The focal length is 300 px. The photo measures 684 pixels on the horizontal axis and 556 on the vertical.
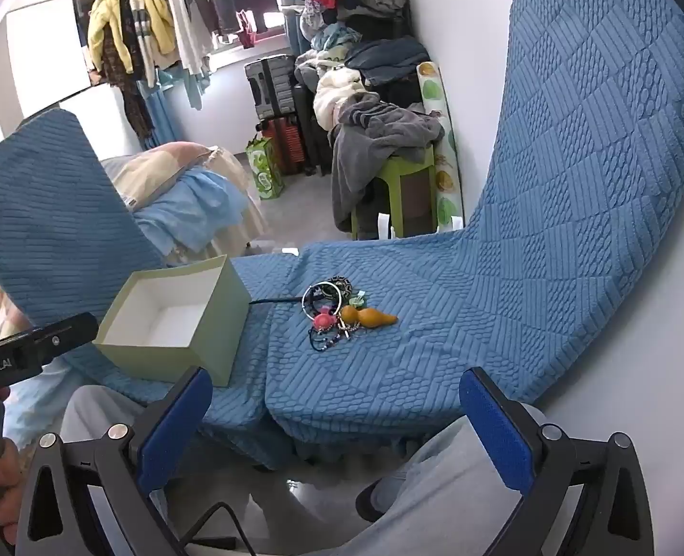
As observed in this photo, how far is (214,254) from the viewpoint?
0.931 meters

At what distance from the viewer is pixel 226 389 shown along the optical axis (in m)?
0.395

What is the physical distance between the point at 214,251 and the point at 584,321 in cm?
98.4

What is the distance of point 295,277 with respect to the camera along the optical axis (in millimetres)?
538

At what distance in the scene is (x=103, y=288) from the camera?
45.5 cm

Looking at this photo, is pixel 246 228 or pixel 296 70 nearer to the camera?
pixel 246 228

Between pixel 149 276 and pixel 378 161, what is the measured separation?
67.5 centimetres

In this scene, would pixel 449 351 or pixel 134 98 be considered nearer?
pixel 449 351

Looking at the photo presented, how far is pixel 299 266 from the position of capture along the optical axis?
56.0cm

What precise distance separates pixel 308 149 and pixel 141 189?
1.272 m

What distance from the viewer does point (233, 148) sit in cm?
235.5

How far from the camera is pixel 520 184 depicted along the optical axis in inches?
14.14

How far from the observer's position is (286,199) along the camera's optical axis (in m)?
1.684

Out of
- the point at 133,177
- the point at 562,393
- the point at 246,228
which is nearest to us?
the point at 562,393

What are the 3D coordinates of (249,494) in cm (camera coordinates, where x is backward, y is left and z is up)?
(-59.9, 24.1, -57.7)

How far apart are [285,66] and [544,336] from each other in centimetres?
182.1

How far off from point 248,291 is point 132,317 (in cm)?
25.2

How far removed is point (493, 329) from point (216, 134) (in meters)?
2.662

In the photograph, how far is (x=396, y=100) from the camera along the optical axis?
3.357 ft

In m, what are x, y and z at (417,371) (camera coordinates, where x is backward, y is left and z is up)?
(-0.387, -0.105, -0.129)

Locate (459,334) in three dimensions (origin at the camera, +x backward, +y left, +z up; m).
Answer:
(-0.421, -0.181, -0.085)

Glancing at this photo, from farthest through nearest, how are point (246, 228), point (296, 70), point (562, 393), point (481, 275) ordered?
point (296, 70) > point (246, 228) > point (481, 275) > point (562, 393)
